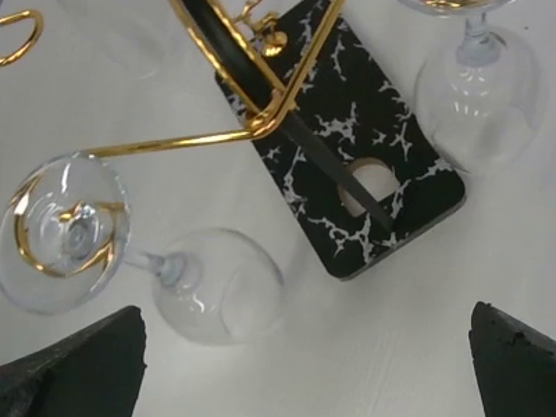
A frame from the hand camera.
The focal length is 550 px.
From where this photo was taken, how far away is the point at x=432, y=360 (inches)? 17 in
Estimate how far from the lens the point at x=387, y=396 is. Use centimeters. 44 cm
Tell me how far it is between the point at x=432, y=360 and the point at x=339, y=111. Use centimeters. 24 cm
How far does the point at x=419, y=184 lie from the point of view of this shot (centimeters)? 46 cm
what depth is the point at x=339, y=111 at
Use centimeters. 51 cm
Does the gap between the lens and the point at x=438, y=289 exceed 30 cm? yes
